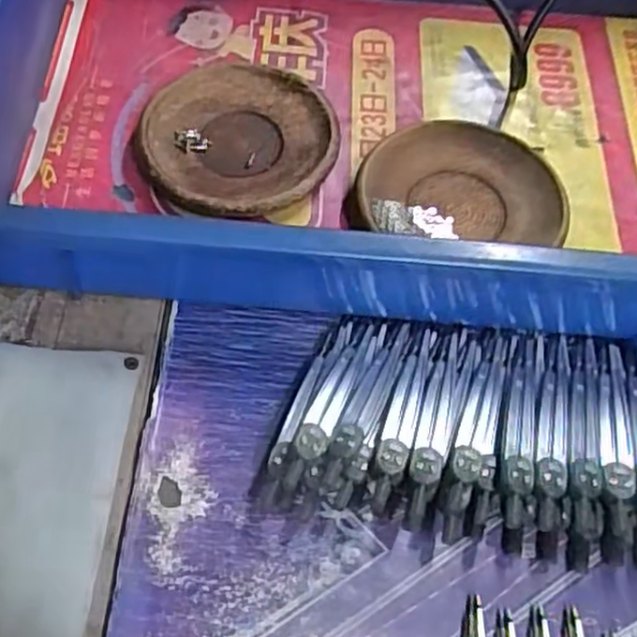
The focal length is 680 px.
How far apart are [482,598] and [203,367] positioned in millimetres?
174

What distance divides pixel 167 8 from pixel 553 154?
0.267 m

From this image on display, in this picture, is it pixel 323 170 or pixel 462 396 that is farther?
pixel 323 170

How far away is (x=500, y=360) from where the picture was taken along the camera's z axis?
1.206 ft

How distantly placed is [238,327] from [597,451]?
185 mm

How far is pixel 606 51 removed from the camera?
19.82 inches

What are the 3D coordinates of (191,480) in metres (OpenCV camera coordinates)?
(-0.063, 0.080, 0.319)

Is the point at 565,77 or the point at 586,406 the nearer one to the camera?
the point at 586,406

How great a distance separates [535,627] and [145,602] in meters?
0.175

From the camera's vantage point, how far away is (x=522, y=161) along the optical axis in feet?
1.407

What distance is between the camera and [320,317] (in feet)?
1.226

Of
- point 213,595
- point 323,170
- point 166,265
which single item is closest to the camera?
point 213,595

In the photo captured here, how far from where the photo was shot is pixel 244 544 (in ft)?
1.010

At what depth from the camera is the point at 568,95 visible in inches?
18.90

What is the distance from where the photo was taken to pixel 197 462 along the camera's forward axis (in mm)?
324

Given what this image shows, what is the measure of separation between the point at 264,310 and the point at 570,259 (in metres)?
0.148

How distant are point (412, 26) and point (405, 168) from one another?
0.130 metres

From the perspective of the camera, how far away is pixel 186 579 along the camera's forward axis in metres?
0.294

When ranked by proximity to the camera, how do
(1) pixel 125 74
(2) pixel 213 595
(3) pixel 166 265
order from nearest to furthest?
(2) pixel 213 595 < (3) pixel 166 265 < (1) pixel 125 74

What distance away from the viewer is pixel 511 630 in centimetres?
30.5

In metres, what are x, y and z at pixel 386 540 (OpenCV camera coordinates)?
(0.030, 0.107, 0.320)

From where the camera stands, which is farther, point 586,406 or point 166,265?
point 586,406

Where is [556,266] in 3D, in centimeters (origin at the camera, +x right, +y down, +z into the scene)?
(10.2, -2.0, 32.4)
